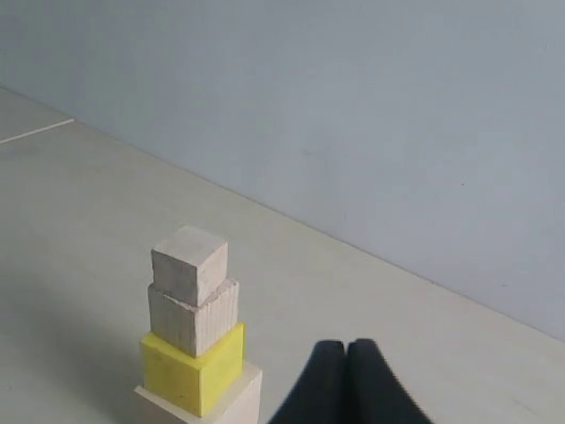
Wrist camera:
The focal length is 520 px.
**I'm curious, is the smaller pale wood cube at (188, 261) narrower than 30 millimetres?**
no

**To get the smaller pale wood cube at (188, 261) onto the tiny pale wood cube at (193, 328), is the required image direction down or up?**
down

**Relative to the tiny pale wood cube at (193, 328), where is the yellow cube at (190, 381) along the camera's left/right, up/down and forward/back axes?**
left 9 millimetres, down 47 millimetres and forward 23 millimetres

